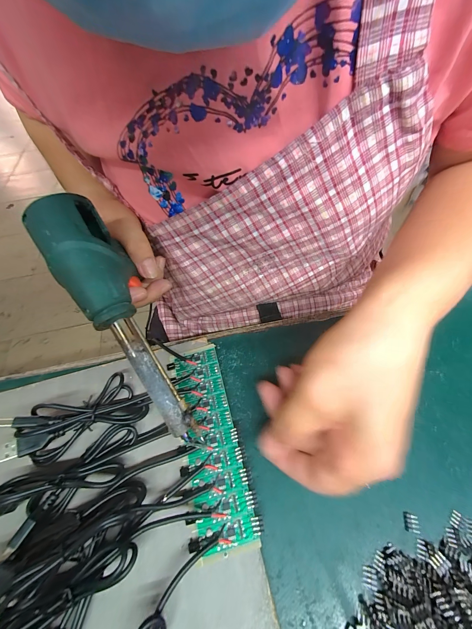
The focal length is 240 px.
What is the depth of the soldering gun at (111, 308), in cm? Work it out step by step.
Edge pixels: (33, 201), (203, 442)
Physical size ≈ 20.0 cm
Size in the image = √((203 - 33)² + (442 - 201)²) = 295 px
Depth = focal length · physical size / size in the image = 240 · 20.0 / 295 = 16.3 cm
